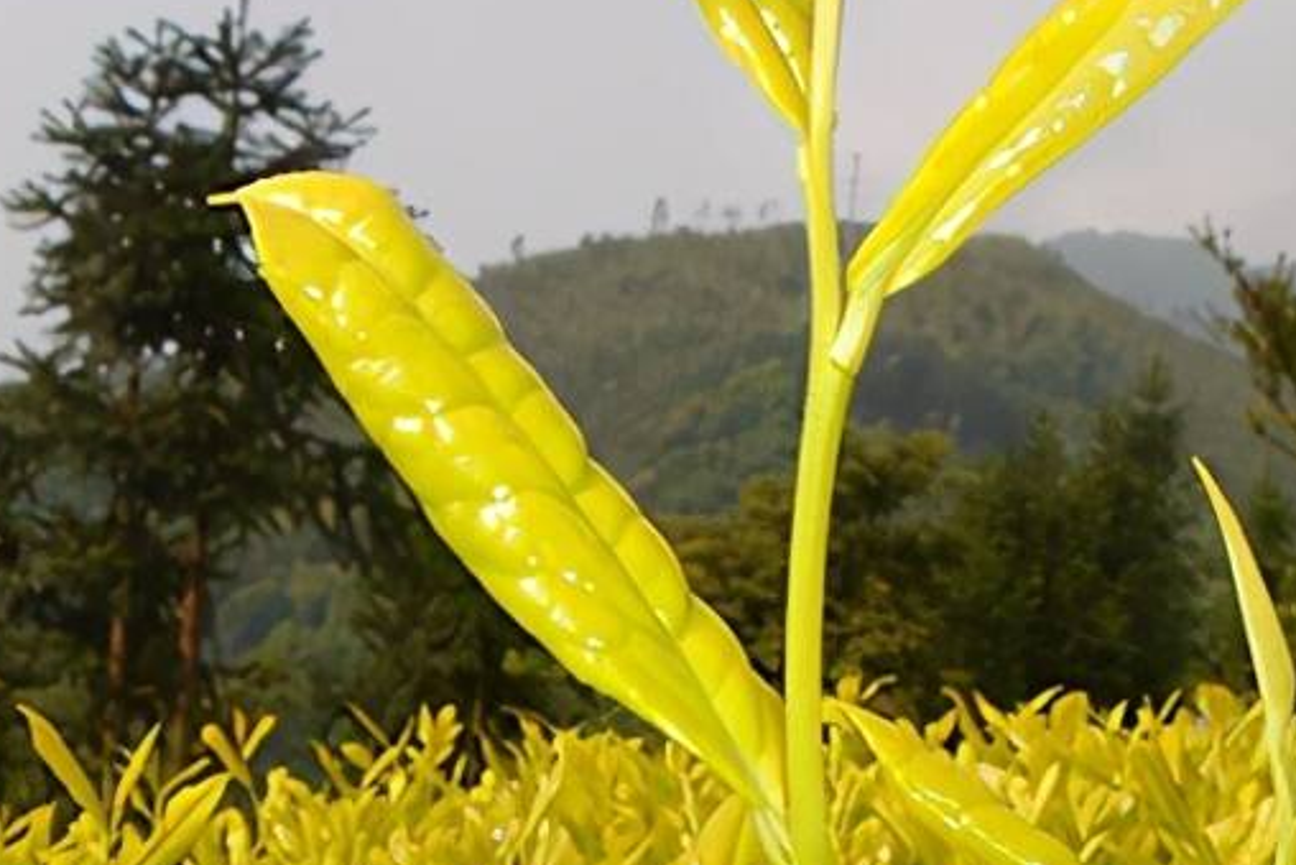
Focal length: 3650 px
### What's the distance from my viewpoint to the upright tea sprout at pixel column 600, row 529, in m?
Approximately 0.305 meters.

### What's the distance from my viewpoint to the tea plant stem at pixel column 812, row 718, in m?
Approximately 0.304 meters.

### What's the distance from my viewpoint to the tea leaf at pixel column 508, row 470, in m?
Approximately 0.305 meters.

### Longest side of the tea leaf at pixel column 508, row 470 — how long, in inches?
Around 2.6 inches, longest side.

